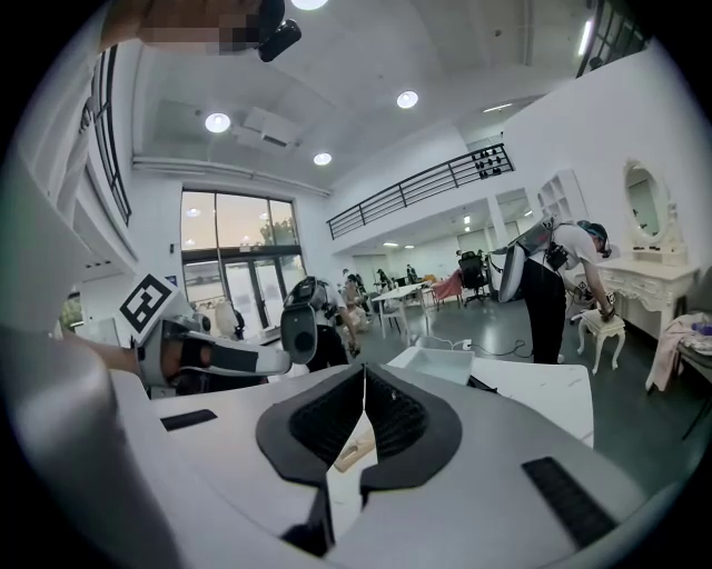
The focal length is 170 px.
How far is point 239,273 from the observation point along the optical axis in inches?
147.68

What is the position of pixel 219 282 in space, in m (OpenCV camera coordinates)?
(-3.451, -0.021, 3.332)

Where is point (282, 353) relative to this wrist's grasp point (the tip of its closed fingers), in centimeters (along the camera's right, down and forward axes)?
(-6.7, 1.1, 3.2)

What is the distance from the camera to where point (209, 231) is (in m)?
3.223

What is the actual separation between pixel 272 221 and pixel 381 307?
4213 mm

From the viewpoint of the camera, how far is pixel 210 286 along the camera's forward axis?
3.154 metres

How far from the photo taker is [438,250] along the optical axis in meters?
5.547

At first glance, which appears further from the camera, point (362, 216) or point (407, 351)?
point (362, 216)

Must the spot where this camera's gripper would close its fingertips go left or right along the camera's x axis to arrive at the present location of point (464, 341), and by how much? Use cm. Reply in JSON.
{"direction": "right", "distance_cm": 132.1}

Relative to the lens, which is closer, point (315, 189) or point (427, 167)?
point (427, 167)

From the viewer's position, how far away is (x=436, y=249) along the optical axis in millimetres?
5588

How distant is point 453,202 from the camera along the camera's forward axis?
3.696 meters

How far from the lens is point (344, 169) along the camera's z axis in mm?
4929

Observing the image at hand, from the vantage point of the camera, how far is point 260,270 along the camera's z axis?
418.2 cm

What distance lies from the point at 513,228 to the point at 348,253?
520.2 cm

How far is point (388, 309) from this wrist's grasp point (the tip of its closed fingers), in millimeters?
3082

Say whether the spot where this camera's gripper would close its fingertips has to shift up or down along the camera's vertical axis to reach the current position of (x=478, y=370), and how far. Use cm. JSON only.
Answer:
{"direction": "down", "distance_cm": 23.2}

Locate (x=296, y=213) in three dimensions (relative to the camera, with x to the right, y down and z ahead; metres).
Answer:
(-2.154, -2.262, 5.001)

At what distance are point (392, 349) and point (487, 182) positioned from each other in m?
4.323

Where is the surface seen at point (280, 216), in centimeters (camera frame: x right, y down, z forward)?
(-260.6, -214.7, 481.5)

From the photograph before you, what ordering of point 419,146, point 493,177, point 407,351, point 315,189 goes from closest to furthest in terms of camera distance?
point 407,351, point 493,177, point 419,146, point 315,189

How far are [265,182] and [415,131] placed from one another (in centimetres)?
462.4

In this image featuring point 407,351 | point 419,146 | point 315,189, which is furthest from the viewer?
point 315,189

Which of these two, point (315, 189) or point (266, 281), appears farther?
point (315, 189)

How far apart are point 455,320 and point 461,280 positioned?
1063mm

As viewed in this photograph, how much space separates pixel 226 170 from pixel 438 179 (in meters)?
5.490

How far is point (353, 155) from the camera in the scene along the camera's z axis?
4379 mm
